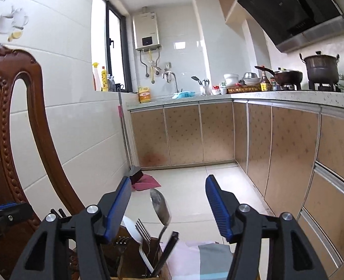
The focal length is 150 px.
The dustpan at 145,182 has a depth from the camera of 1.5 m.
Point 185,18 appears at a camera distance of 1.7 m.
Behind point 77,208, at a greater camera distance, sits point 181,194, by 1.0 m.
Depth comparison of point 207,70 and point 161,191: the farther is point 207,70.
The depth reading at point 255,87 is 1.3 m.
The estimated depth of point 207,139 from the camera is 1.7 m.
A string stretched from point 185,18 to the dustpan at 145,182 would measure 2.2 m.
